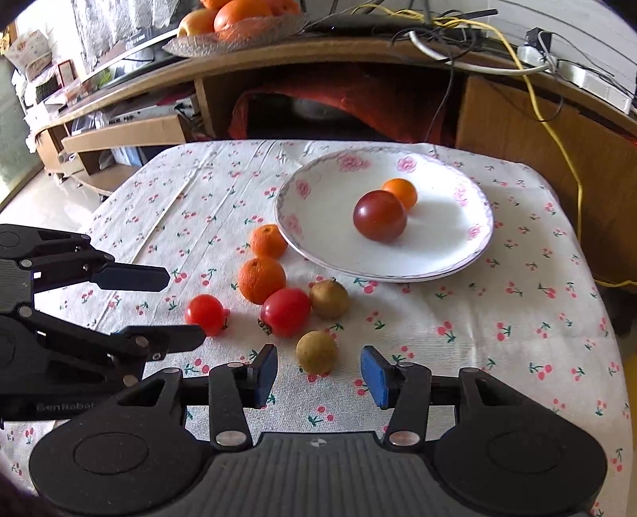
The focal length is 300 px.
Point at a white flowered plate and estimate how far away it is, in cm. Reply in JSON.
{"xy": [448, 232], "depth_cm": 22.7}
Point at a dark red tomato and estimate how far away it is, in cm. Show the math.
Position in the image: (286, 309)
Edge pixels: (277, 336), (293, 288)
Apparent size = √((293 − 277)² + (336 − 288)²) = 51 px
Physical size ≈ 3.2 cm
Depth = focal length × physical size / apparent size = 300 × 3.2 / 51 = 18.8 cm
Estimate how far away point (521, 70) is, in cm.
20.6
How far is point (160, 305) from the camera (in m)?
0.211
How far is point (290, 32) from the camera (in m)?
0.310
